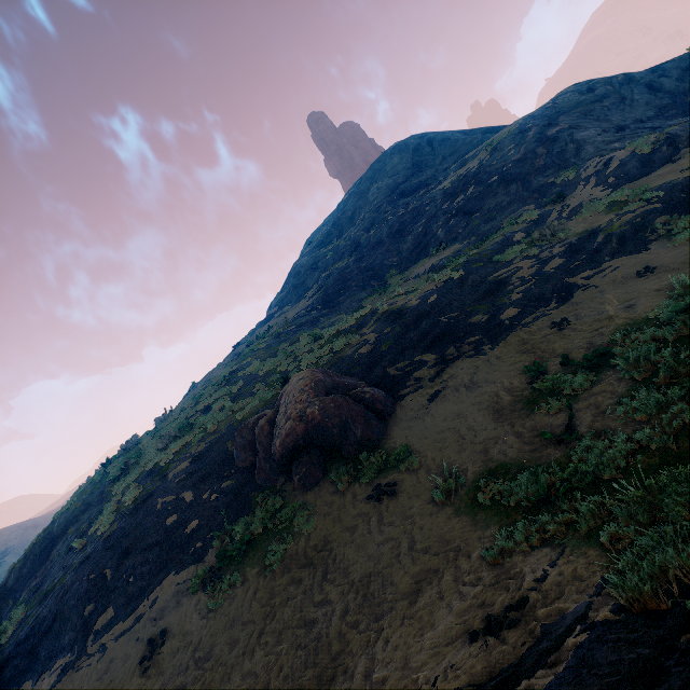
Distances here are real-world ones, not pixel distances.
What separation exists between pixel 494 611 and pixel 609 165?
20.6 metres

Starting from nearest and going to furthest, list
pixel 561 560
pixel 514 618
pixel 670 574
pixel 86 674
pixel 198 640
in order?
pixel 670 574 < pixel 514 618 < pixel 561 560 < pixel 198 640 < pixel 86 674

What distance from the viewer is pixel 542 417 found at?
6504mm

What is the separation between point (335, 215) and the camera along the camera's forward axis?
4609 centimetres

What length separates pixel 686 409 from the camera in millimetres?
4211

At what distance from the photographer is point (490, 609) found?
3.31 metres

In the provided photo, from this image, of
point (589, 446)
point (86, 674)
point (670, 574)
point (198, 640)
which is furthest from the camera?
point (86, 674)

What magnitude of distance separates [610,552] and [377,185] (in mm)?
41495

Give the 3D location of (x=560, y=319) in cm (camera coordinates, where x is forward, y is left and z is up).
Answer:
(1011, -630, 74)

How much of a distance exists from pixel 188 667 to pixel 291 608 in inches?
96.9

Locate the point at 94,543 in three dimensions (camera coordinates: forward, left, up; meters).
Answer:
(12.70, 9.22, -7.32)

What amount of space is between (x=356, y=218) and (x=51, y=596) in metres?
37.9

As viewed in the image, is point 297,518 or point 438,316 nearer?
point 297,518

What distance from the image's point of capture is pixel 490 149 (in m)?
26.4

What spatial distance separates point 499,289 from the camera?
13.3 metres

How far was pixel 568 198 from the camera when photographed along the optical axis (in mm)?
17031

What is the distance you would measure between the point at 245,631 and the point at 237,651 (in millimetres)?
392

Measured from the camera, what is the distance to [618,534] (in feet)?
9.74

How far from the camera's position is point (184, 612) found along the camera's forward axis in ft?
26.5

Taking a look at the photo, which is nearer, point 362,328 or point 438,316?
point 438,316

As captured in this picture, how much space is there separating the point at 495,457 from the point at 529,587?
3.30 m

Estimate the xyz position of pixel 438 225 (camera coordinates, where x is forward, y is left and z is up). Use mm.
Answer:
(24547, -6635, 8476)

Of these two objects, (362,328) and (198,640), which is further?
(362,328)
